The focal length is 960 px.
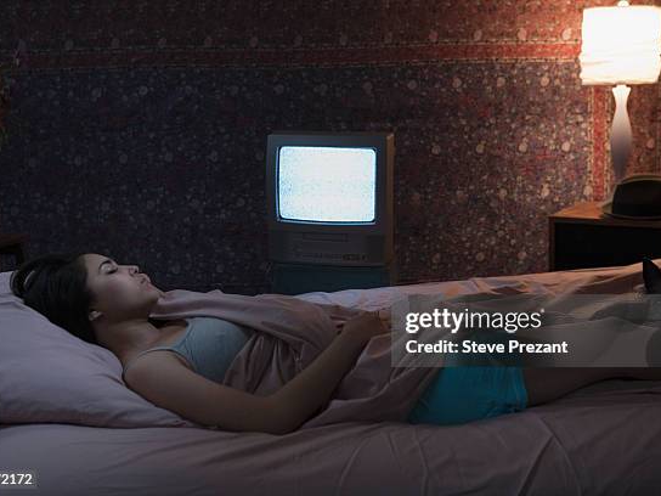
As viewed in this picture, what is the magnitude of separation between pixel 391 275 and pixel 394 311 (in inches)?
55.0

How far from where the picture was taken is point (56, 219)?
14.7 feet

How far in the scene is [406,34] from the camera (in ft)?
13.5

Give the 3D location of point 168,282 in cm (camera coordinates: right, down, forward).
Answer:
(-76, 16, 448)

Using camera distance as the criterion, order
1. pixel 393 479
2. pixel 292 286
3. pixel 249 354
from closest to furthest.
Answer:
pixel 393 479 < pixel 249 354 < pixel 292 286

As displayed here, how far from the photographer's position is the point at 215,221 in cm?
440

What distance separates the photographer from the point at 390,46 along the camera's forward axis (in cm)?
413

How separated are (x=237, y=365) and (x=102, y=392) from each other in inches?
11.1

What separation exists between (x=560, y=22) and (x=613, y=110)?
428mm

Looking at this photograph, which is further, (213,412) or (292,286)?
(292,286)

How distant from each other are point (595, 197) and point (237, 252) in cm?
162

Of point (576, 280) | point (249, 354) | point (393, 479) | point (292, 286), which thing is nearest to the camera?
point (393, 479)

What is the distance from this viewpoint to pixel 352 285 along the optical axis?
3.70 meters

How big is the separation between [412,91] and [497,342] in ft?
7.82

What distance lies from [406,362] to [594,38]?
2172 millimetres

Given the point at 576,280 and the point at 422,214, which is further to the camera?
the point at 422,214

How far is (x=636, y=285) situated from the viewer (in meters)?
2.50

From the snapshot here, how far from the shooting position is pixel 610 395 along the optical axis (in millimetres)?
1908

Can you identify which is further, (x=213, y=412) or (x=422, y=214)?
(x=422, y=214)

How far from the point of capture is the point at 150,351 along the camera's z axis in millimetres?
1934

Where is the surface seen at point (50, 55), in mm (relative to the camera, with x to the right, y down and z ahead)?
(-1274, -876, 4336)

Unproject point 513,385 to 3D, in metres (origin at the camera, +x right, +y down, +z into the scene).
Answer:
(0.36, 0.27, 1.87)

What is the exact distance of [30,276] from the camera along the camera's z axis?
2228 mm
